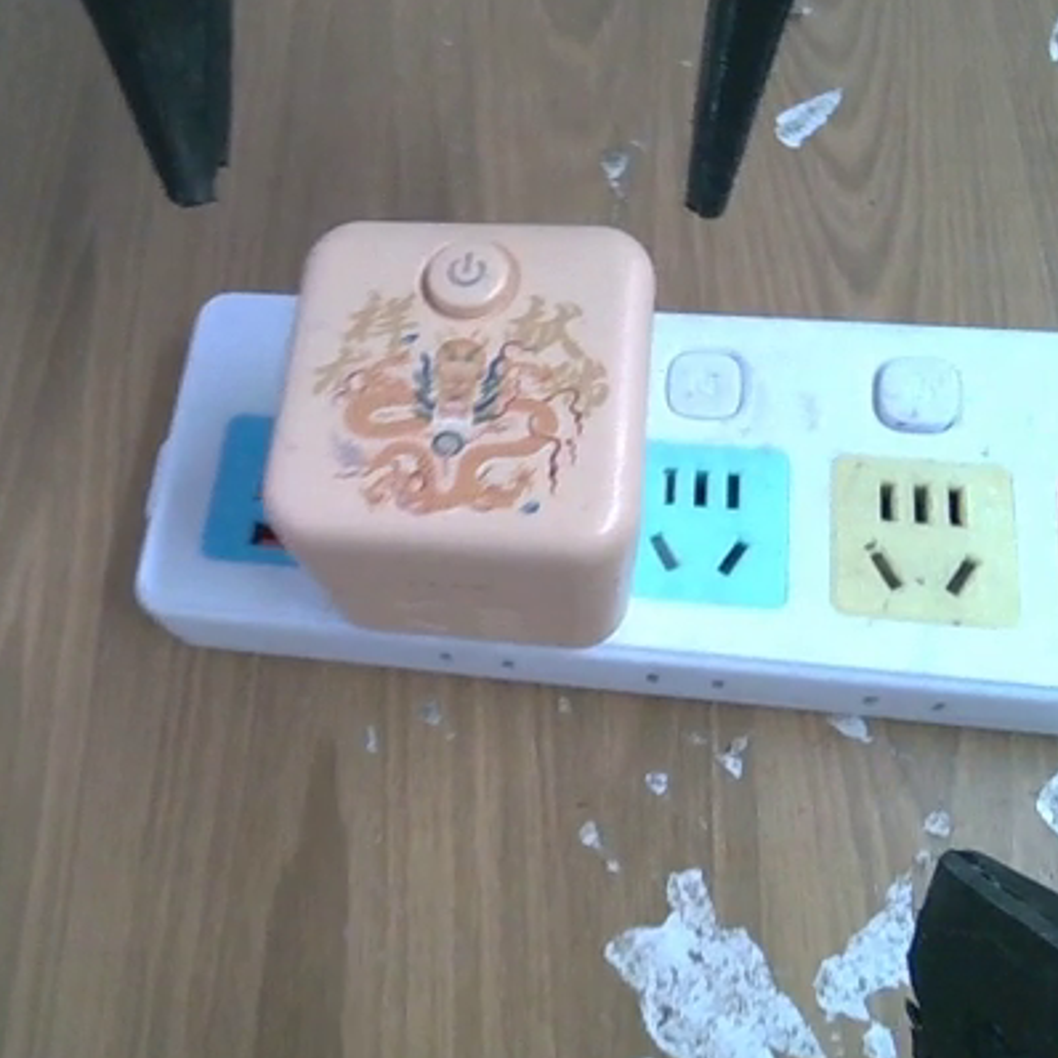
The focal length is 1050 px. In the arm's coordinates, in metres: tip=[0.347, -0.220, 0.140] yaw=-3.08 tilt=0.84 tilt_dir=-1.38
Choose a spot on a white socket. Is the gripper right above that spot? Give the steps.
White socket: at (945, 623)
Going straight down, the gripper lands at: (505, 947)
Gap right in the image ≈ 0.087 m
Gap up in the image ≈ 0.055 m
Image right, in the arm's axes = (cos(yaw), sin(yaw)) = (cos(-3.08), sin(-3.08)) = (-0.998, -0.062)
Image up, in the arm's axes = (-sin(yaw), cos(yaw)) = (0.062, -0.998)
Move = gap right × image right + gap up × image up = 0.087 × (-0.998, -0.062) + 0.055 × (0.062, -0.998) = (-0.083, -0.060) m
Goal = tip + move = (0.347, -0.220) + (-0.083, -0.060) = (0.264, -0.280) m
Length of the move = √((-0.083)² + (-0.060)²) = 0.102 m
Lined up (within 0.02 m)? 0.102 ≥ 0.02, so no
